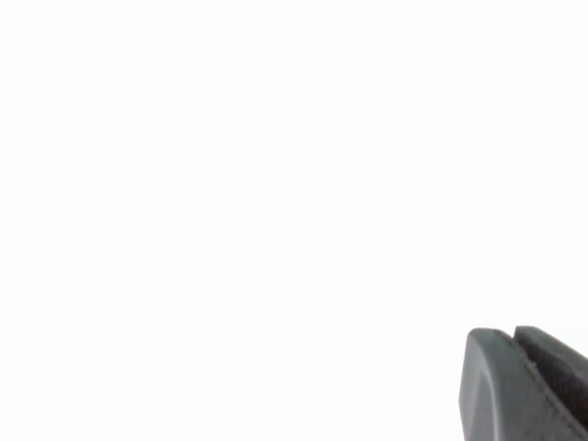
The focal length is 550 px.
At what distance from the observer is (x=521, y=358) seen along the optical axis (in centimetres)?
9.5

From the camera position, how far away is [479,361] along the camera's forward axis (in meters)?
0.10

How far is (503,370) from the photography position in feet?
0.30
